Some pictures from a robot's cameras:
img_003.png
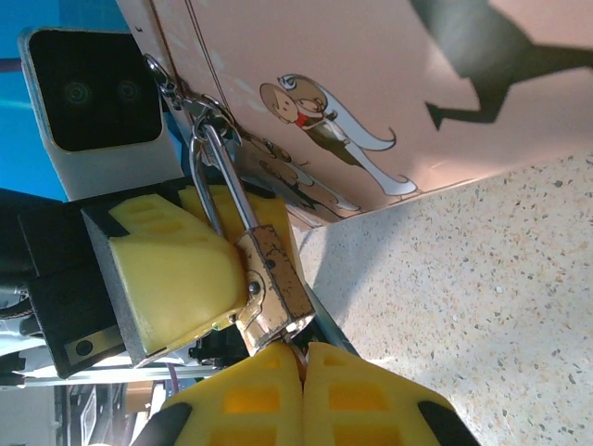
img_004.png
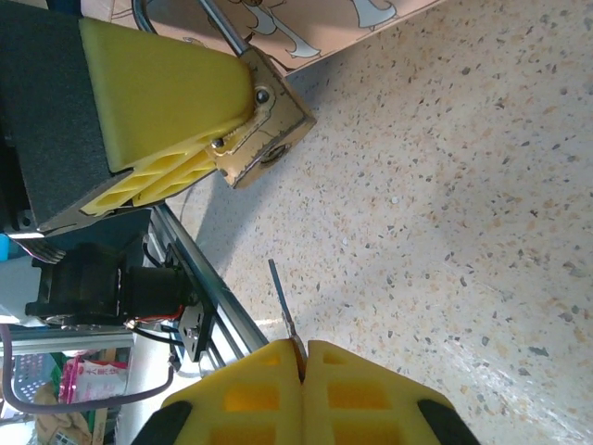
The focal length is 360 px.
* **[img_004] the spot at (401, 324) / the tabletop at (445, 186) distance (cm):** 6.4
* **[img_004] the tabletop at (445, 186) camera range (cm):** 15.3
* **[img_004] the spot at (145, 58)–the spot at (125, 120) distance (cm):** 1.5
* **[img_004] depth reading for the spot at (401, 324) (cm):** 16.6
